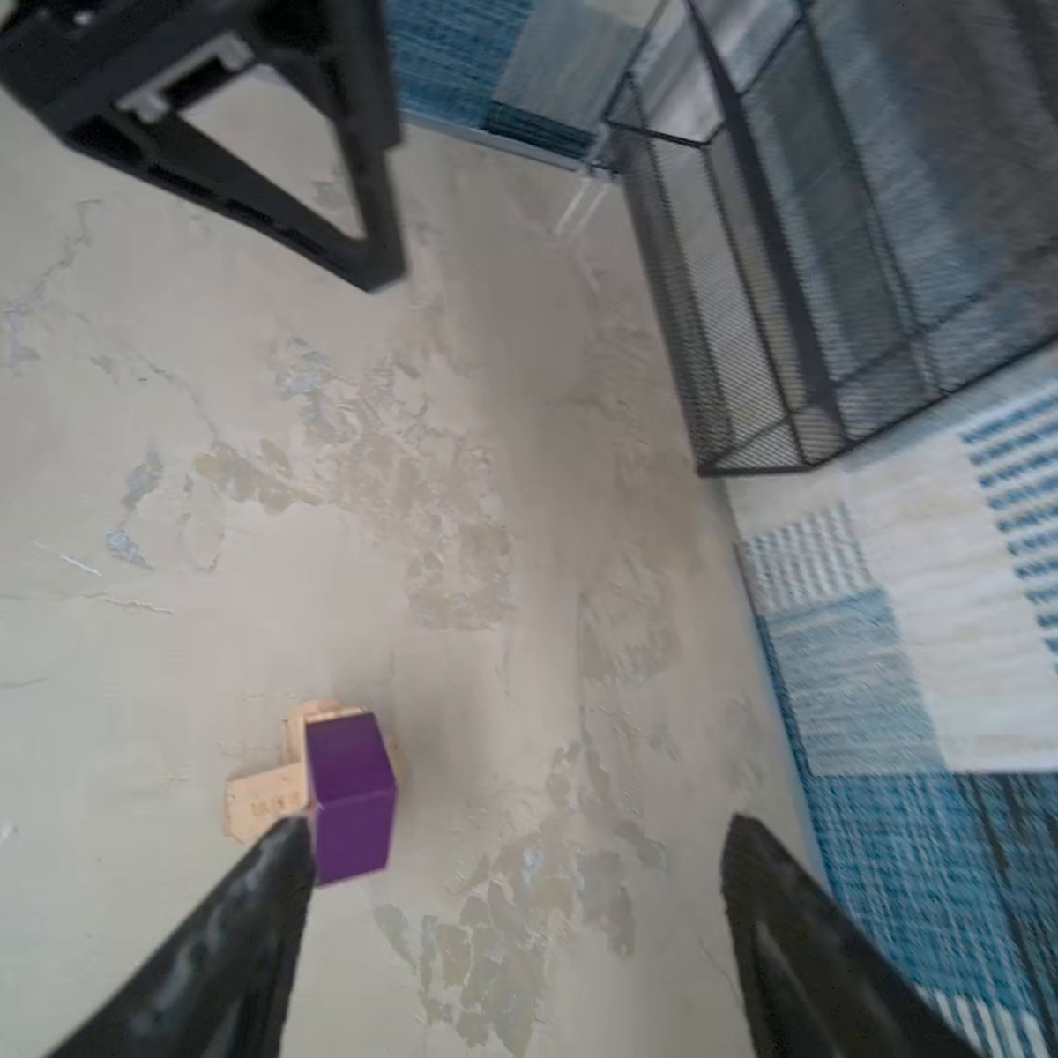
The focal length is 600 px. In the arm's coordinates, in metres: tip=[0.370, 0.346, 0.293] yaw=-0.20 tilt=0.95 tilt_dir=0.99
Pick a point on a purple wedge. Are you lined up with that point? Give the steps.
Purple wedge: pixel (353, 796)
Going straight down, the gripper lands at: (327, 818)
Offset right in the image ≈ 0.008 m
Offset up in the image ≈ 0.006 m
Image right, in the arm's axes = (cos(yaw), sin(yaw)) = (cos(-0.20), sin(-0.20)) = (0.980, -0.199)
Image up, in the arm's axes = (-sin(yaw), cos(yaw)) = (0.199, 0.980)
Move = offset right * image right + offset up * image up = 0.008 * (0.980, -0.199) + 0.006 * (0.199, 0.980) = (0.009, 0.004) m
Goal = tip + move = (0.370, 0.346) + (0.009, 0.004) = (0.379, 0.350) m
Length of the move = sqrt(0.009^2 + 0.004^2) = 0.010 m
Lined up (within 0.02 m)? 0.010 < 0.02, so yes
